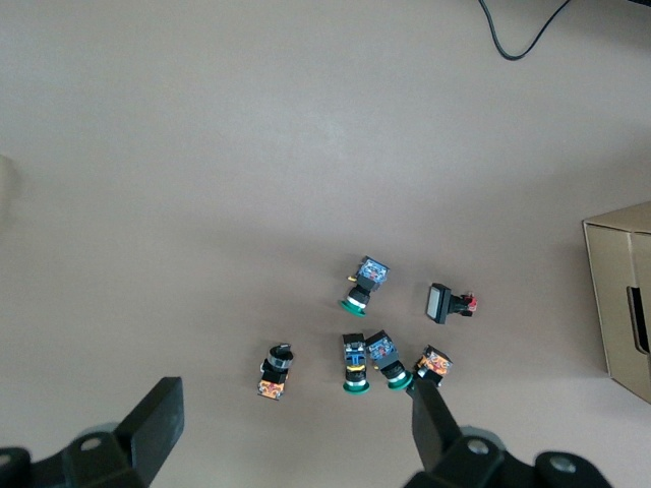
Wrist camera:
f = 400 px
**Question:** Which of the two, the cardboard box at (620, 295) or the spot at (376, 427), is further from the camera?
**Answer:** spot at (376, 427)

**Question:** How far would I have to move to get from the spot at (341, 86) to the cardboard box at (620, 295) in a straight line? Report lengths in mm.
**Answer:** 445

**Question:** What depth would a depth sensor at the camera report for the spot at (341, 86)? Report lengths in mm.
**Answer:** 512

**Question:** Straight-line distance, the spot at (134, 256) to the spot at (391, 419)? Report lengths in mm.
**Answer:** 431

**Question:** Tell me how far it is between the spot at (376, 427) and the spot at (268, 466). Report lengths in mm.
**Answer:** 172

**Question:** i need the depth for the spot at (74, 281)
Report lengths in mm.
**Answer:** 544

**Question:** Tell me the distance from the viewpoint to the spot at (268, 466). Report lengths in mm.
**Answer:** 579

